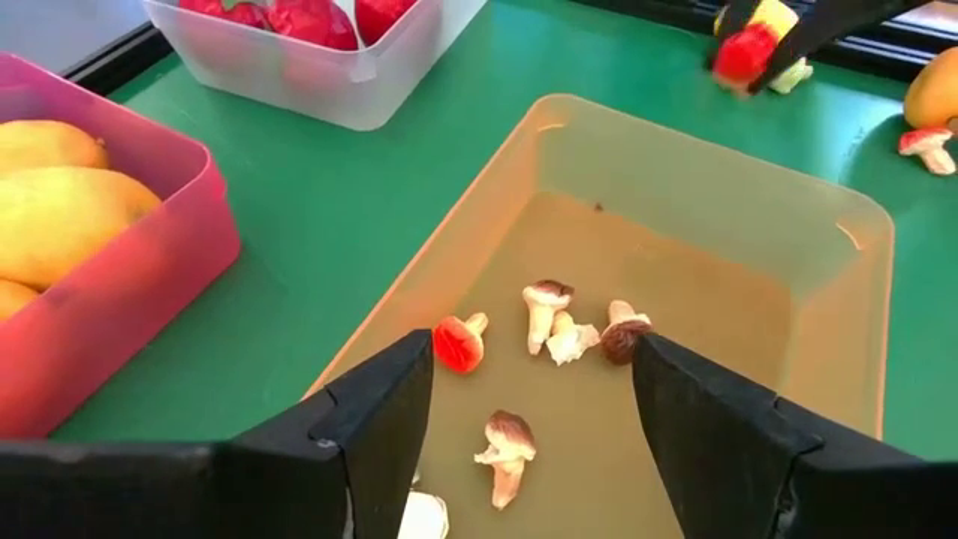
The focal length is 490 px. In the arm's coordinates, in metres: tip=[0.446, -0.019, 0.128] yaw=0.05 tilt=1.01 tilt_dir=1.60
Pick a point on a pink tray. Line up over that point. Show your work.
Pink tray: at (81, 330)
Going straight down, the gripper lands at: (494, 495)
Offset right in the image: about -0.187 m
Offset up in the image: about 0.059 m
Image right, in the arm's axes = (cos(yaw), sin(yaw)) = (cos(0.05), sin(0.05)) = (0.999, 0.050)
Image up, in the arm's axes = (-sin(yaw), cos(yaw)) = (-0.050, 0.999)
Move = offset right * image right + offset up * image up = -0.187 * (0.999, 0.050) + 0.059 * (-0.050, 0.999) = (-0.190, 0.050) m
Goal = tip + move = (0.446, -0.019) + (-0.190, 0.050) = (0.256, 0.031) m
Length of the move = sqrt((-0.190)^2 + 0.050^2) = 0.196 m
Lined up to begin with (within 0.02 m)? 0.196 >= 0.02, so no
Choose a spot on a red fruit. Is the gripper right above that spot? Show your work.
Red fruit: at (331, 30)
Going straight down, the gripper lands at: (494, 495)
Offset right in the image: about -0.115 m
Offset up in the image: about 0.287 m
Image right, in the arm's axes = (cos(yaw), sin(yaw)) = (cos(0.05), sin(0.05)) = (0.999, 0.050)
Image up, in the arm's axes = (-sin(yaw), cos(yaw)) = (-0.050, 0.999)
Move = offset right * image right + offset up * image up = -0.115 * (0.999, 0.050) + 0.287 * (-0.050, 0.999) = (-0.129, 0.281) m
Goal = tip + move = (0.446, -0.019) + (-0.129, 0.281) = (0.317, 0.262) m
Length of the move = sqrt((-0.129)^2 + 0.281^2) = 0.309 m
Lined up (within 0.02 m)? 0.309 >= 0.02, so no
